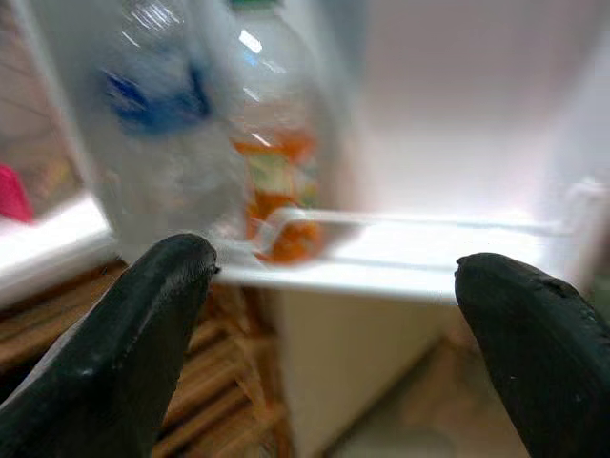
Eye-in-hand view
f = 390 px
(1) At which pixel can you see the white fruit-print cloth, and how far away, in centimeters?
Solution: I can't tell, because I don't see any white fruit-print cloth.
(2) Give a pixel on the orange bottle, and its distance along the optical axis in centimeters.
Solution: 277,182, 22.9 cm
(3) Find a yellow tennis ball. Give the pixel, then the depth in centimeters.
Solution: I don't see any yellow tennis ball in this image.
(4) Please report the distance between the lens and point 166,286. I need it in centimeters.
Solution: 7.4 cm
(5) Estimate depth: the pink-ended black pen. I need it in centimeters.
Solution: This photo doesn't show any pink-ended black pen.
